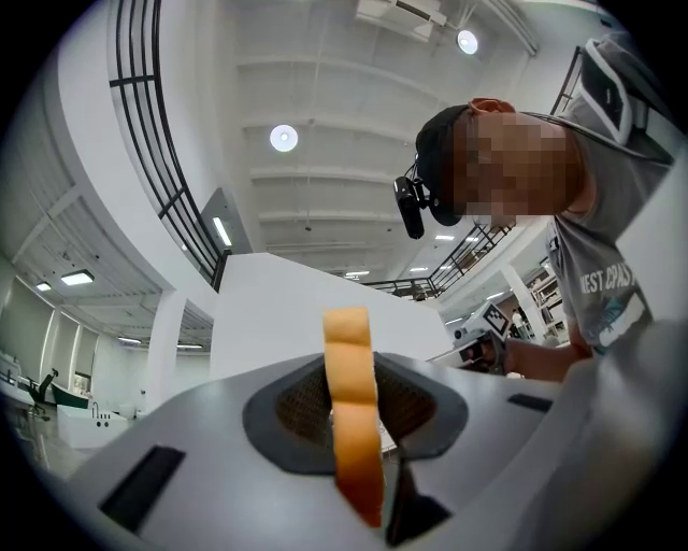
Please compare the spot at [314, 197] and the spot at [223, 201] and say which is nearer to the camera.
(A) the spot at [314, 197] (B) the spot at [223, 201]
(B) the spot at [223, 201]
For my depth test, please say which of the spot at [195, 290] and the spot at [249, 174] is the farther object.
(A) the spot at [249, 174] (B) the spot at [195, 290]
(A) the spot at [249, 174]
Distance to the spot at [262, 246] exceeds distance to the spot at [221, 274] by how much?
(A) 1.4 ft (B) 2.7 ft (C) 5.2 ft (D) 9.8 ft
(D) 9.8 ft
